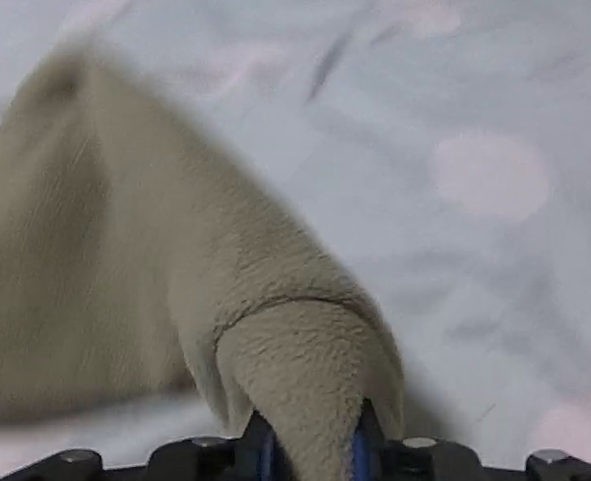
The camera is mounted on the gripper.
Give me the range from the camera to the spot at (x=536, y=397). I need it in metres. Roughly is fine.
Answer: 0.25 metres
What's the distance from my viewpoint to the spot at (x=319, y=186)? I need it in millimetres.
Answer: 329 millimetres
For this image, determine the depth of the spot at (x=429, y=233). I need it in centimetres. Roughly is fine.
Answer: 31 centimetres
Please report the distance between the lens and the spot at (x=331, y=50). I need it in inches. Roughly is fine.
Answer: 16 inches
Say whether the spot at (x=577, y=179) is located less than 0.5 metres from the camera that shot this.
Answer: yes
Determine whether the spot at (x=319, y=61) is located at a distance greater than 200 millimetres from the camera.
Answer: yes
